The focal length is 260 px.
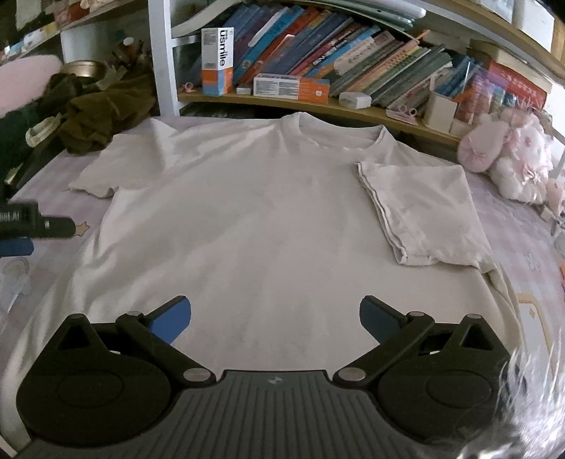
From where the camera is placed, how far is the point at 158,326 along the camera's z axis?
9.0 cm

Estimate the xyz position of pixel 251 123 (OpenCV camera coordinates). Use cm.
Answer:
(-3.9, -19.3, 42.7)

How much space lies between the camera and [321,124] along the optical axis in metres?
0.431

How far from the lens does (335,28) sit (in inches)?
14.90

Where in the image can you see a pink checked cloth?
[523,240]

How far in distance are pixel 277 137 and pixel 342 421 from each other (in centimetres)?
41.0

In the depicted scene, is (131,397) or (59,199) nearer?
(131,397)

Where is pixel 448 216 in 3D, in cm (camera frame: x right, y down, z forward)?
(21.3, -2.2, 27.1)

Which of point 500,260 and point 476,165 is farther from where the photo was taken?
point 476,165

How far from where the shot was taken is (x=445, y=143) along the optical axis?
16.47 inches

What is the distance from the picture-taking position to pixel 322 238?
252 mm

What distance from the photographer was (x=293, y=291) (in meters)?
0.209

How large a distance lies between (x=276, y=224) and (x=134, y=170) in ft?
0.753

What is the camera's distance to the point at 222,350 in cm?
17.1

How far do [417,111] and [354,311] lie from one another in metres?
0.475

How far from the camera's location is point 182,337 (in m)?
0.175

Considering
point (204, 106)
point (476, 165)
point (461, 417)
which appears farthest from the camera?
point (204, 106)

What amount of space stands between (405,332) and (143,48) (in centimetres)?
86.1
